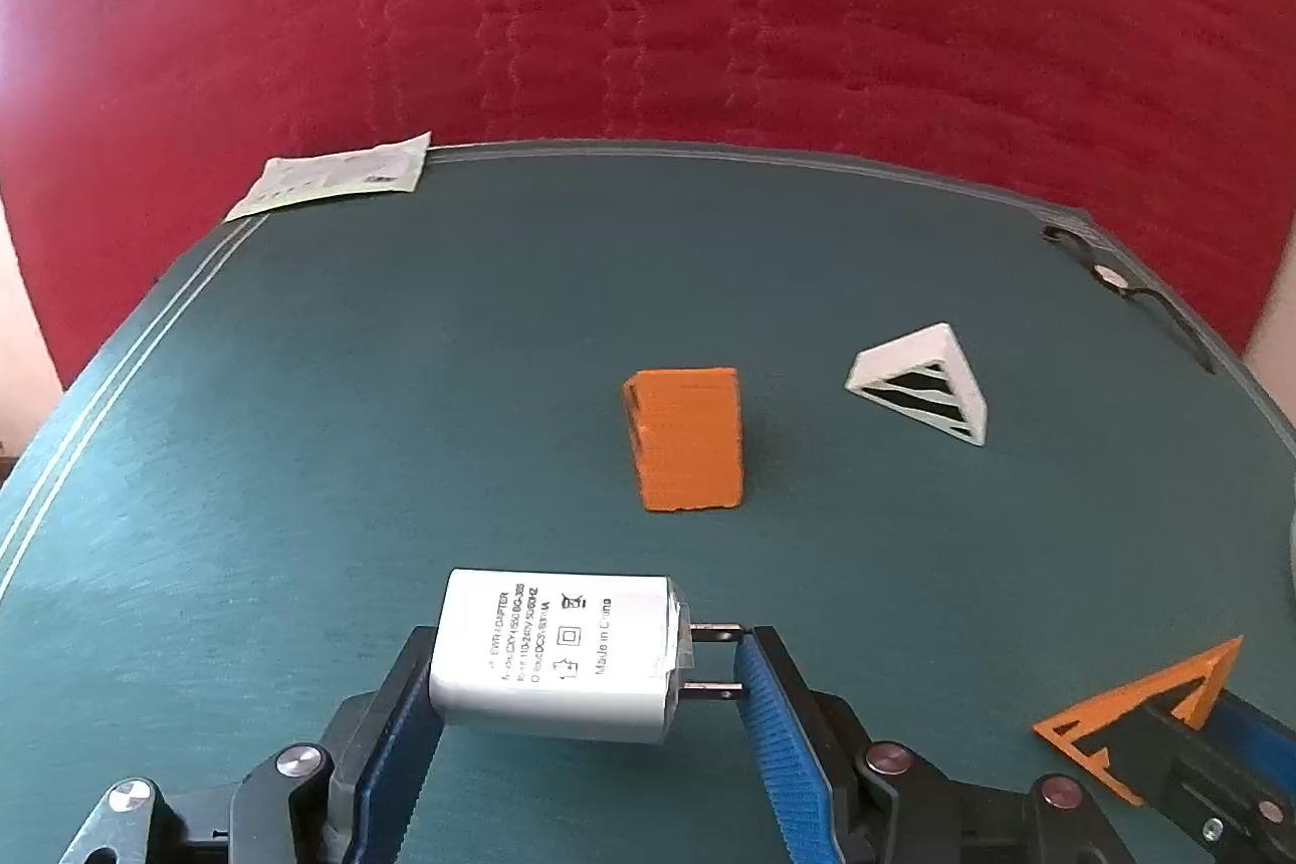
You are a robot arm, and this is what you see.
Question: If x-coordinates increased from the right edge toward the left edge, would the white striped wedge at (922, 385) have a lower x-coordinate than the white plug charger at (561, 656)?
A) no B) yes
Answer: B) yes

Question: If this photo were mirrored by mistake, on which side of the white striped wedge at (922, 385) would the white plug charger at (561, 656) appear, right or left?
A) right B) left
Answer: A) right

Question: If the white plug charger at (561, 656) is ranked as more distant from the camera than the white striped wedge at (922, 385), is that ranking wrong or correct?
A) wrong B) correct
Answer: A) wrong

